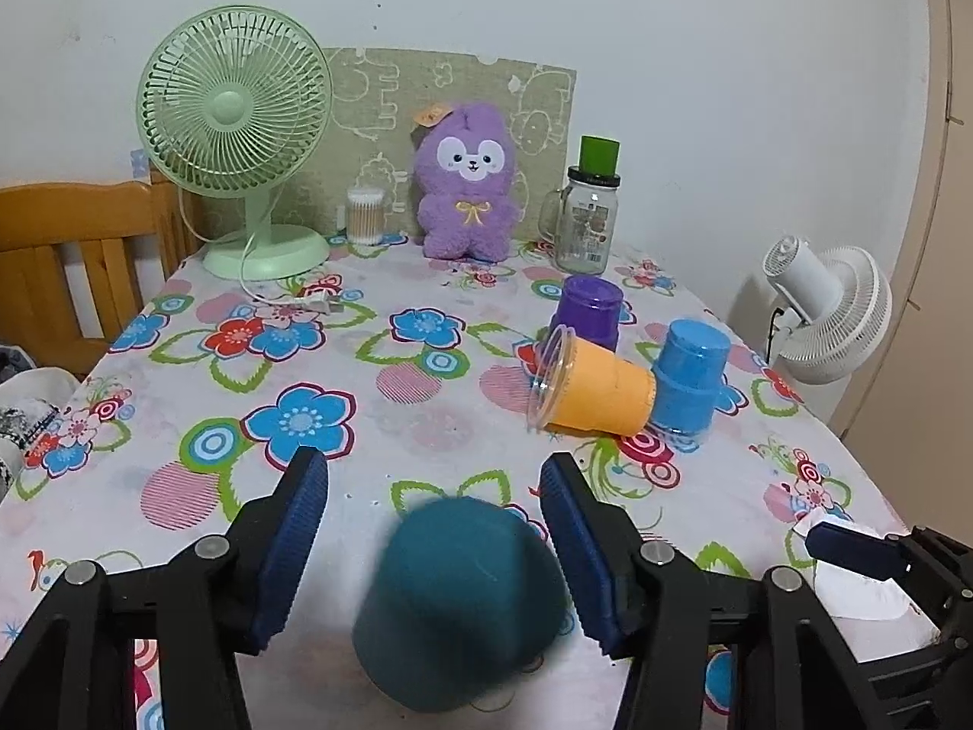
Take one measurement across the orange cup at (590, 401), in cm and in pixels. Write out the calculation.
True size: about 6.5 cm
Endpoints: (586, 434), (599, 345)
Size in the image = sqrt((599 - 586)^2 + (434 - 345)^2) = 90 px
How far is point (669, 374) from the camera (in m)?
0.32
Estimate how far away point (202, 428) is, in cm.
31.7
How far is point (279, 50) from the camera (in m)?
0.40
